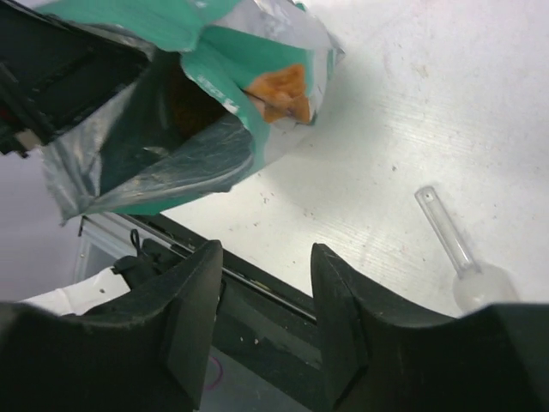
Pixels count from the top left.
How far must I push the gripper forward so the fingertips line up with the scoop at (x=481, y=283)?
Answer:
4.4 inches along the approach axis.
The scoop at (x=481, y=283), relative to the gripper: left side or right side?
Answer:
From what I can see, right.
